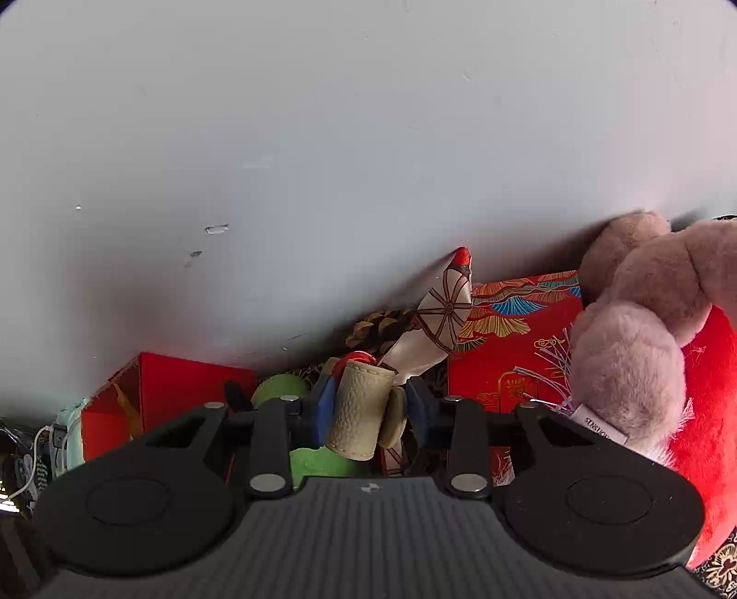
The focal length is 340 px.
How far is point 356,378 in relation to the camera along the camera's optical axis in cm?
12.4

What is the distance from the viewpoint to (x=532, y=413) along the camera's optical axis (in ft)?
0.272

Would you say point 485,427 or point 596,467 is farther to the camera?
point 485,427

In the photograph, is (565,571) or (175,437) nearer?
(565,571)

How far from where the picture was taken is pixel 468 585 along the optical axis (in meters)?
0.037

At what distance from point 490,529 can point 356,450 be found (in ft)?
0.266

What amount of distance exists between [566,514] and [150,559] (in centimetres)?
7.0

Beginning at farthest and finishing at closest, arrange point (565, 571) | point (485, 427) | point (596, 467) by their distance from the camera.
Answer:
1. point (485, 427)
2. point (596, 467)
3. point (565, 571)

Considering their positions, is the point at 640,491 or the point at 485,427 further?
the point at 485,427

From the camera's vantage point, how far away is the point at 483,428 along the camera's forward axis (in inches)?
3.10

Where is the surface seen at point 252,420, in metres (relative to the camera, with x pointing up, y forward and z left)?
(-0.028, 0.082, 0.032)

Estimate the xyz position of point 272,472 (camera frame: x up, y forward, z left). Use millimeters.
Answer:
(-32, 61, 20)

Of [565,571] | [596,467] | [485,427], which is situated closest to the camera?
[565,571]

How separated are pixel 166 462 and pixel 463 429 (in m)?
0.069

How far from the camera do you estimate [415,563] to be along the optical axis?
0.135 feet

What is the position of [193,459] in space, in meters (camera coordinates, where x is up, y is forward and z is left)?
(-0.031, 0.062, 0.039)

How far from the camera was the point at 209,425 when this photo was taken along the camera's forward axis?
75mm

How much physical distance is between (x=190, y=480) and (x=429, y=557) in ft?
0.154

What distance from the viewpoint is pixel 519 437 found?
77mm

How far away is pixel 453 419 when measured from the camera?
0.093 m

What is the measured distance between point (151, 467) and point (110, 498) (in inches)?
0.50

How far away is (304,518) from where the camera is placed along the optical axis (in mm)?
50
